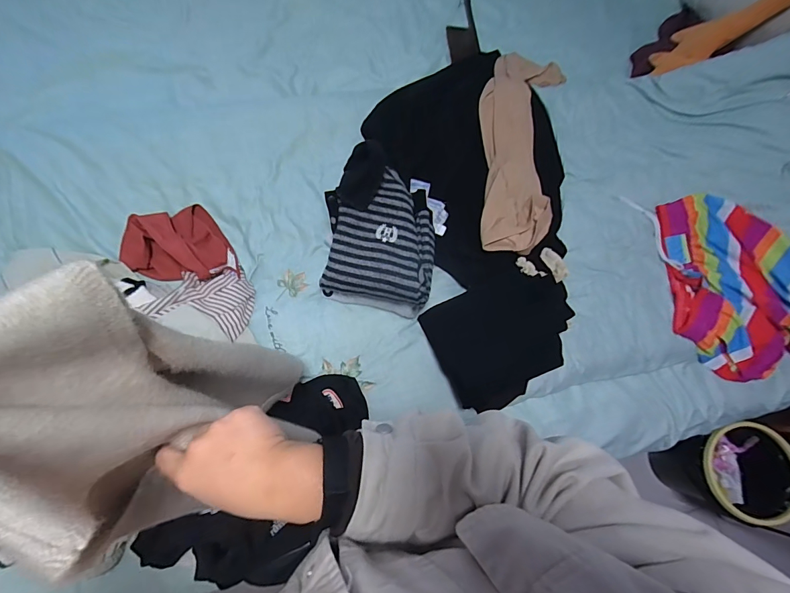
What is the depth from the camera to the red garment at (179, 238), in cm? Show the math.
Opposite edges: (119, 260), (229, 243)
Actual size across the view ≈ 25.1 cm
Size in pixels = √((229 − 119)² + (260 − 243)²) = 111 px
Focal length ≈ 380 px
Depth = focal length × actual size ÷ size in pixels = 380 × 25.1 ÷ 111 = 85.9 cm
